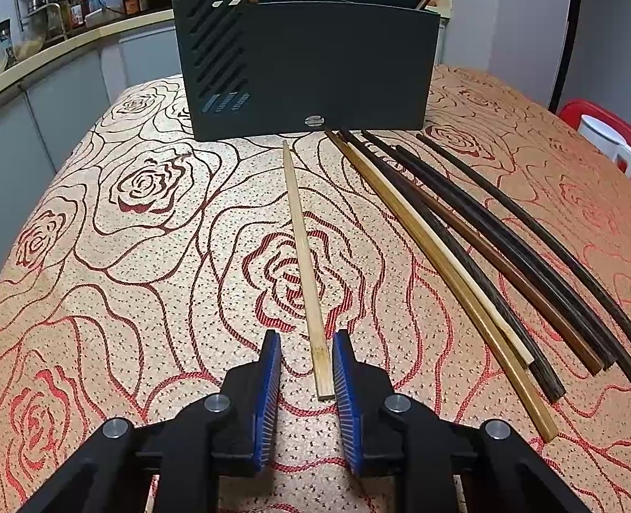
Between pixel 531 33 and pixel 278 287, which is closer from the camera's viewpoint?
pixel 278 287

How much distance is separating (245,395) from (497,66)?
3.500 ft

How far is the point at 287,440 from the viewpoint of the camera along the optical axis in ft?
0.34

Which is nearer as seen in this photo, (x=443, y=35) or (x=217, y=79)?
(x=217, y=79)

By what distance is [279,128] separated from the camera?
0.26 metres

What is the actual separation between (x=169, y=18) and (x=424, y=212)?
1.06m

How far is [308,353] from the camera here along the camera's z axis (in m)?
0.13

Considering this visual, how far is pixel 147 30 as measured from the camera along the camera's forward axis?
0.77m

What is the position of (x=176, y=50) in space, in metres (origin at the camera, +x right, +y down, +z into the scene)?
(-0.442, -0.667, 0.850)

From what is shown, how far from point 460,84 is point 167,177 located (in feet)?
1.46

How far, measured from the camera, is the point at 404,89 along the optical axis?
251 mm

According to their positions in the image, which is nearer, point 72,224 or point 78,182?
point 72,224

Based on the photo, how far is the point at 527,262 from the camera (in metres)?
0.16

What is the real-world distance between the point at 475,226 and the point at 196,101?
8.85 inches

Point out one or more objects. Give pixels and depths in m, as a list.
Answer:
- dark utensil holder [309, 65]: 0.226 m
- rose-patterned cloth [131, 248]: 0.169 m
- pale bamboo chopstick [306, 264]: 0.162 m

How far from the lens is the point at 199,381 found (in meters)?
0.12

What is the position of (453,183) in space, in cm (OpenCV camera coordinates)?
(9.6, -5.0, 21.2)

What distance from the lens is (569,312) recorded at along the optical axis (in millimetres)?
136
